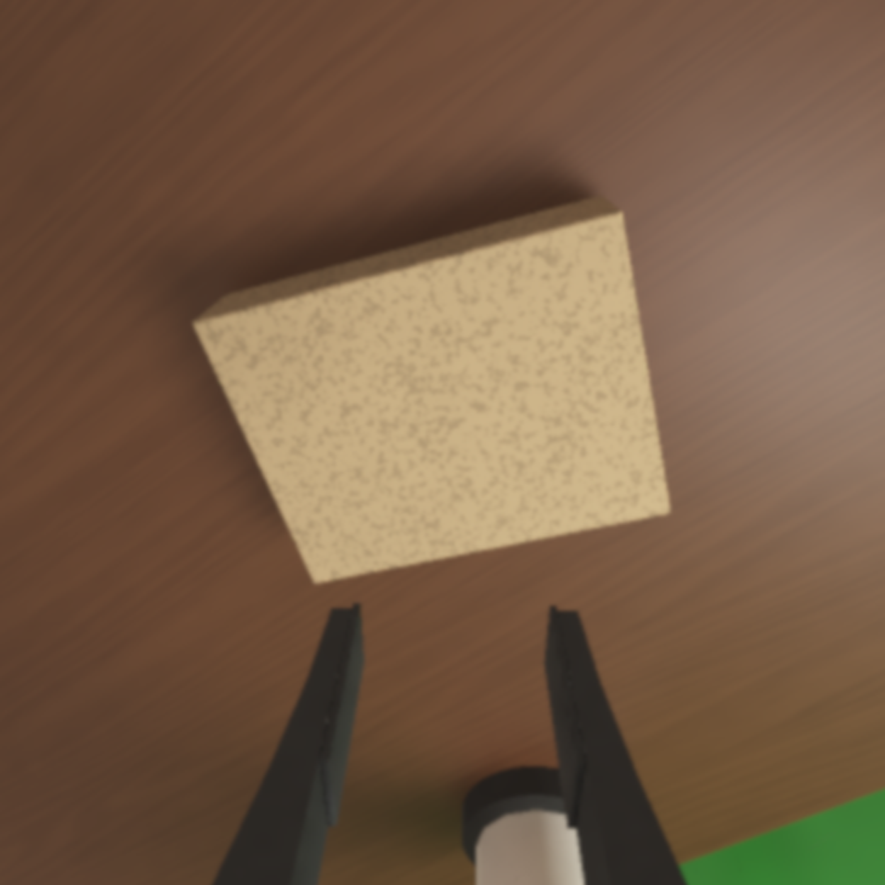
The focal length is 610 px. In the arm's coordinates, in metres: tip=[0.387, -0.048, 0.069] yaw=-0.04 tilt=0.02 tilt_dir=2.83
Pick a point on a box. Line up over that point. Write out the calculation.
Box: at (448, 392)
Spot straight below the gripper: (462, 407)
Gap right in the image ≈ -0.005 m
Gap up in the image ≈ 0.006 m
Image right, in the arm's axes = (cos(yaw), sin(yaw)) = (cos(-0.04), sin(-0.04)) = (0.999, -0.040)
Image up, in the arm's axes = (-sin(yaw), cos(yaw)) = (0.040, 0.999)
Move = gap right × image right + gap up × image up = -0.005 × (0.999, -0.040) + 0.006 × (0.040, 0.999) = (-0.005, 0.006) m
Goal = tip + move = (0.387, -0.048) + (-0.005, 0.006) = (0.382, -0.042) m
Distance to move = √((-0.005)² + 0.006²) = 0.008 m
Lined up to begin with (within 0.02 m)? 0.008 < 0.02, so yes
